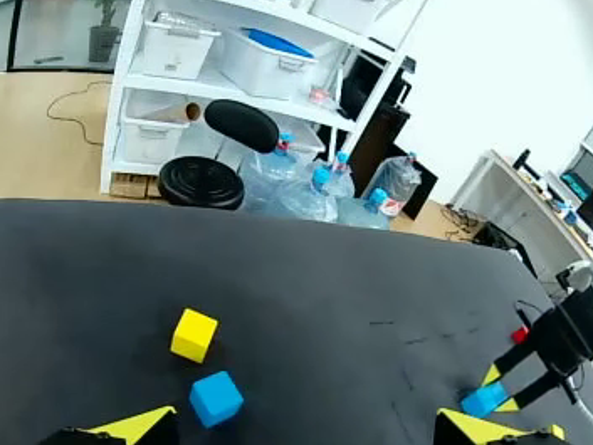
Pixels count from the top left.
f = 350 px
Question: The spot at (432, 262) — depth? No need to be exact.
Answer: Around 0.6 meters

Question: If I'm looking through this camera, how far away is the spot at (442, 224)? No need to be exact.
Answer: Around 2.6 meters

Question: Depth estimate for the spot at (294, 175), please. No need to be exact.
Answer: Around 1.4 meters

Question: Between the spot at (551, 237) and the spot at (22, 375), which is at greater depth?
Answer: The spot at (551, 237)

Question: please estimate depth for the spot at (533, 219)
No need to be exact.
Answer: Around 2.7 meters

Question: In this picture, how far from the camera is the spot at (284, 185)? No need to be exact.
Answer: Around 1.4 meters

